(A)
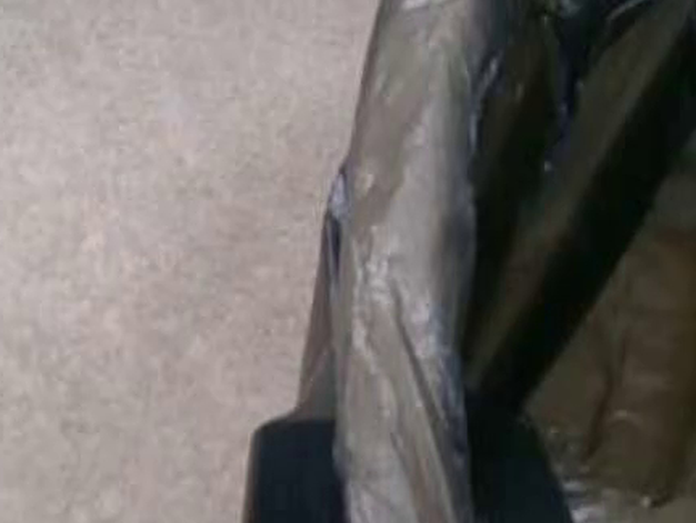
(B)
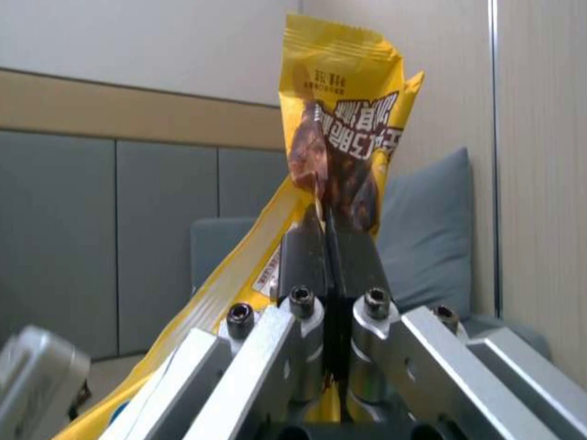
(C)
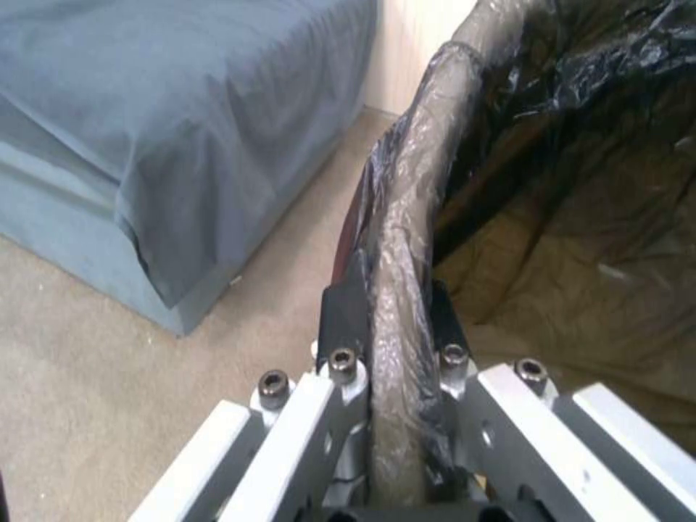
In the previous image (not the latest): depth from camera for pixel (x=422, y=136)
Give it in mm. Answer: 1113 mm
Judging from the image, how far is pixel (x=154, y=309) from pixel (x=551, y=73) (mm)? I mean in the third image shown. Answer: 539 mm
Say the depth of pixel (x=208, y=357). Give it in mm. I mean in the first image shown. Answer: 334 mm
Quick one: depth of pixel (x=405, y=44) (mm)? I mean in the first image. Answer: 132 mm
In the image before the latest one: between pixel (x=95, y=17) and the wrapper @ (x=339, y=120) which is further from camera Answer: pixel (x=95, y=17)
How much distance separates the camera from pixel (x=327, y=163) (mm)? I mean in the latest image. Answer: 870 mm
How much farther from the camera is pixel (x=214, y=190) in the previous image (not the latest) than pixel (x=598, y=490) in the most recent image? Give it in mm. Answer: 1623 mm
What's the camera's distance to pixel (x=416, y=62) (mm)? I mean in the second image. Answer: 1125 mm
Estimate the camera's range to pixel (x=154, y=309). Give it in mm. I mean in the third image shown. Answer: 527 mm
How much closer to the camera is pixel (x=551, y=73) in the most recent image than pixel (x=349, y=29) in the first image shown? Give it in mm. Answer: 241 mm
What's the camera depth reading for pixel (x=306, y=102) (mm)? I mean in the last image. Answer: 604 mm
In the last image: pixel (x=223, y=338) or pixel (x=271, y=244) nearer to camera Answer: pixel (x=223, y=338)
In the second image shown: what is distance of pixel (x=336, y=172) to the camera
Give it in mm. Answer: 144 mm
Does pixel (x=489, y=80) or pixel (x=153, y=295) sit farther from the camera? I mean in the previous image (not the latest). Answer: pixel (x=153, y=295)
